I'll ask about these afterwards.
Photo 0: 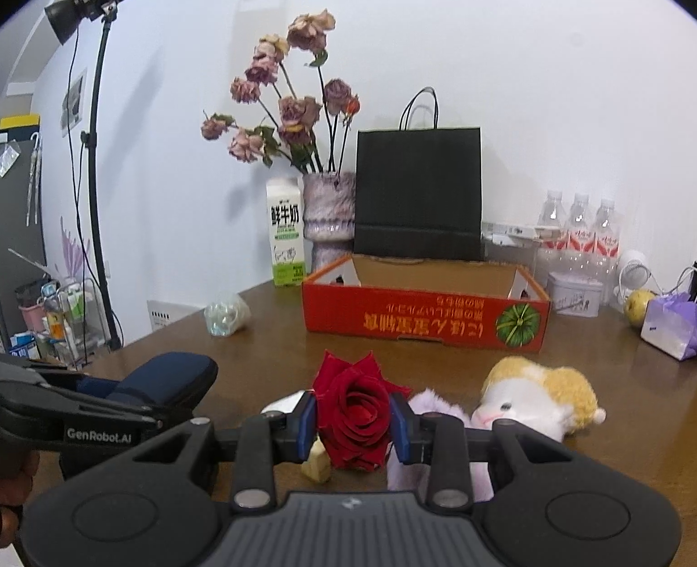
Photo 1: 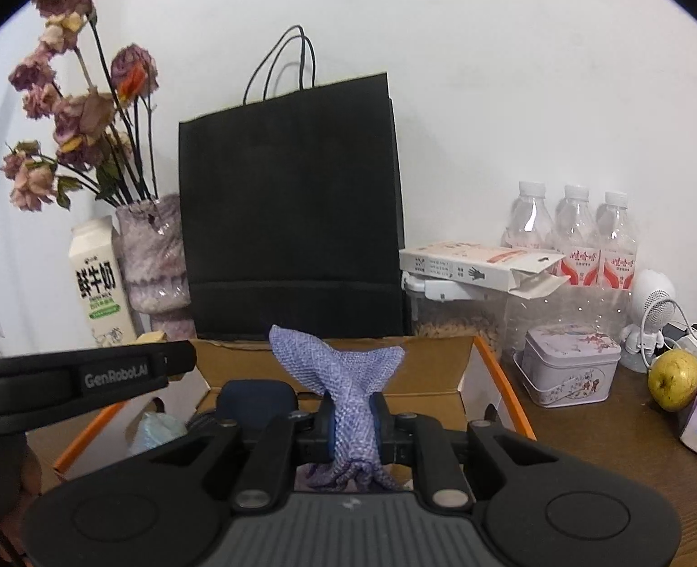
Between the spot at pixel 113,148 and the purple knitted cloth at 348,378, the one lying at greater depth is the spot at pixel 113,148.
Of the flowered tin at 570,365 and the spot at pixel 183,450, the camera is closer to the spot at pixel 183,450.
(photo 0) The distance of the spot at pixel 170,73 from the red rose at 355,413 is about 133.4 cm.
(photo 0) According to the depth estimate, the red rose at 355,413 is 13.0 cm from the camera.
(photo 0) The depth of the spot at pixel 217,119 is 67.7 cm.
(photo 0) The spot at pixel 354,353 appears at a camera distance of 40.2 cm.
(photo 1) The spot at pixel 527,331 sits 34.0 cm from the camera.
